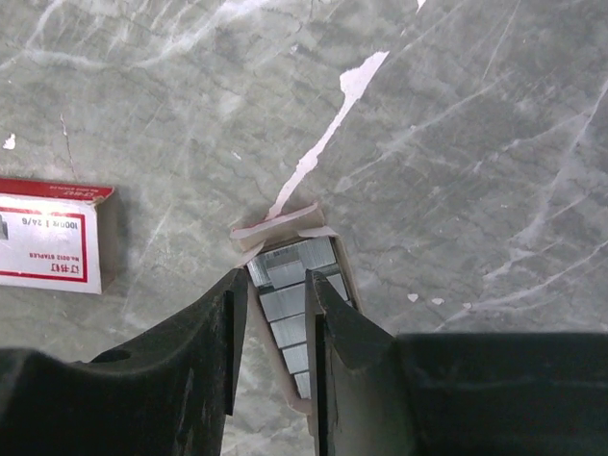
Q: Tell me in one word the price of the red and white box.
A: Unknown
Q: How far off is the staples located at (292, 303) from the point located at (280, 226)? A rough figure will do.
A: 33mm.
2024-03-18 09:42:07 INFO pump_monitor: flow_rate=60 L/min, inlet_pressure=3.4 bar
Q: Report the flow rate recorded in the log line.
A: 60 L/min
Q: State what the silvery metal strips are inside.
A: A small open box
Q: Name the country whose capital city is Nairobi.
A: Kenya
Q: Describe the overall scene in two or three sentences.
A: Dark gripper fingers reach down over a grey, marbled surface toward a small open box holding rows of silvery metal strips. A red and white printed box sits at the left edge. A torn, pale strip of paper and a few tiny scraps lie on the surface.
